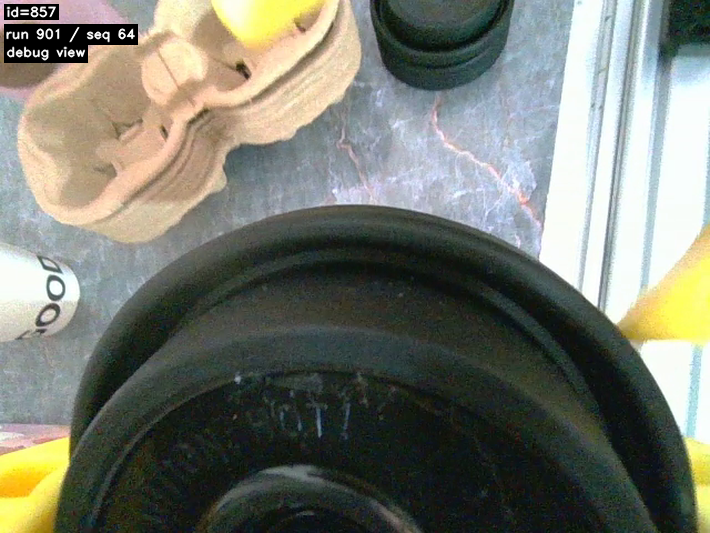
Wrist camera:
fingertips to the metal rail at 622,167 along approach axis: 198 millimetres
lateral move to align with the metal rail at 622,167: 162 millimetres to the right
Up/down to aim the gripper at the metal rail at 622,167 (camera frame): Up
